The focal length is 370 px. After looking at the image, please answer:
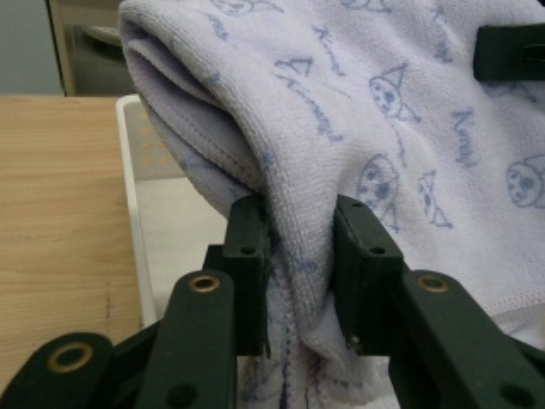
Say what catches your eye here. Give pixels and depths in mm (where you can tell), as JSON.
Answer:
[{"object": "towel", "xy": [305, 247], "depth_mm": 90}, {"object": "basket wall", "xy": [137, 203]}]

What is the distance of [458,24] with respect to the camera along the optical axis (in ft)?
0.56

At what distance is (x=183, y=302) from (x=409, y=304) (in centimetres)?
4.0

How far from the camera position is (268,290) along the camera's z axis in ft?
0.30

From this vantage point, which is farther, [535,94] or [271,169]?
[535,94]

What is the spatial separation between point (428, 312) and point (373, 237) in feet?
0.07

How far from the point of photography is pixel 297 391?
0.09 m

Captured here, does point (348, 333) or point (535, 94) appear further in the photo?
point (535, 94)

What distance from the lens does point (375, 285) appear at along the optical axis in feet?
0.25

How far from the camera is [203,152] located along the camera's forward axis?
0.10m

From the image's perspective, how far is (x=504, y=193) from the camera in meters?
0.17

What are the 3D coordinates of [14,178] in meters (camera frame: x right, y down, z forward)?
(-0.224, -0.023, 0.311)

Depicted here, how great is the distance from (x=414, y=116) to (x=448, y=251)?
0.201 ft

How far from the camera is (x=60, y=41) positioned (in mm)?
1159

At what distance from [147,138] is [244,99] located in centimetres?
24.9

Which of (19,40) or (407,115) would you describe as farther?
(19,40)

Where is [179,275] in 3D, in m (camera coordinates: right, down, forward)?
(-0.071, 0.054, 0.279)

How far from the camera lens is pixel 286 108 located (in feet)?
0.32
